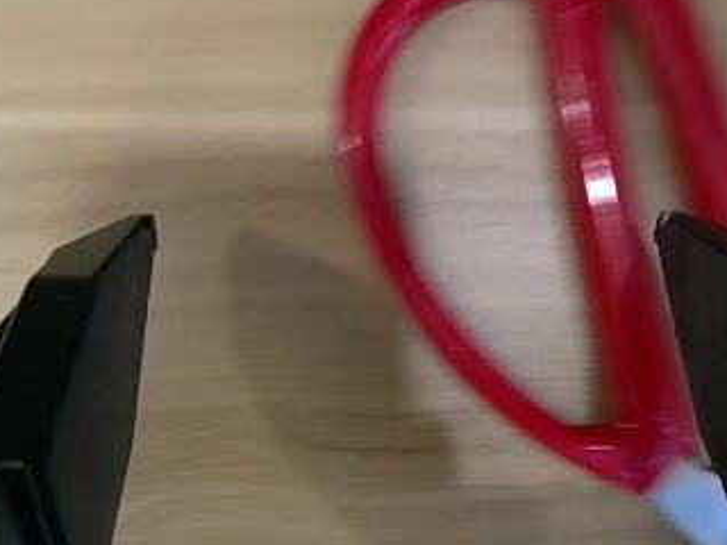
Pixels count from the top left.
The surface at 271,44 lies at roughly 6.1 inches from the camera.
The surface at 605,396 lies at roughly 6.1 inches from the camera.
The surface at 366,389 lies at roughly 6.2 inches from the camera.
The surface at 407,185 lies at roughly 6.2 inches from the camera.
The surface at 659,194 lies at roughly 6.2 inches from the camera.
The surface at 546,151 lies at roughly 6.1 inches from the camera.
